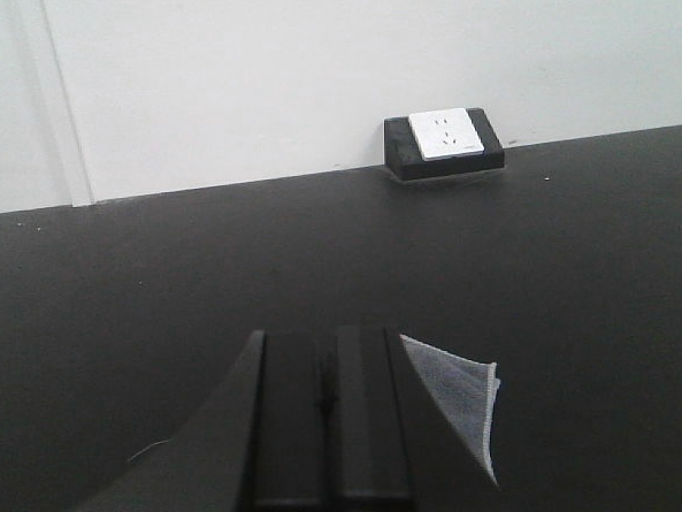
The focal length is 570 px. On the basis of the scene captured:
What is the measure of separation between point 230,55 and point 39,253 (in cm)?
35.2

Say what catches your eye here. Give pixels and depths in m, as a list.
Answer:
- flat gray cloth (460, 397): 0.350 m
- black matte desk (139, 300): 0.528 m

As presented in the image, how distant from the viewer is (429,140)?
79.6cm

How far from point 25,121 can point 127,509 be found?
808 mm

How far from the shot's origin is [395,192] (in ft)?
2.44

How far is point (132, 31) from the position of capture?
28.37 inches

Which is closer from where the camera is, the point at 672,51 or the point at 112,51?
the point at 112,51

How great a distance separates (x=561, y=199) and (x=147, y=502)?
2.247 feet

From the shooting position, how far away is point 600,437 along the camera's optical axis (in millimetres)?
344

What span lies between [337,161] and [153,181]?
0.887 ft

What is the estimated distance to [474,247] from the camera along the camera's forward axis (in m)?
0.58

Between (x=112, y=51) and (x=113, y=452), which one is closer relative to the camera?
(x=113, y=452)

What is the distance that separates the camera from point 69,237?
0.68 m

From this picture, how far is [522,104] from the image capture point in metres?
0.87

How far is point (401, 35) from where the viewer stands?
0.79 metres

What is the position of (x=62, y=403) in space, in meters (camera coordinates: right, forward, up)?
(-0.197, 0.402, -0.104)

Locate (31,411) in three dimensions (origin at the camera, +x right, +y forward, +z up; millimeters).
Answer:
(-215, 396, -108)
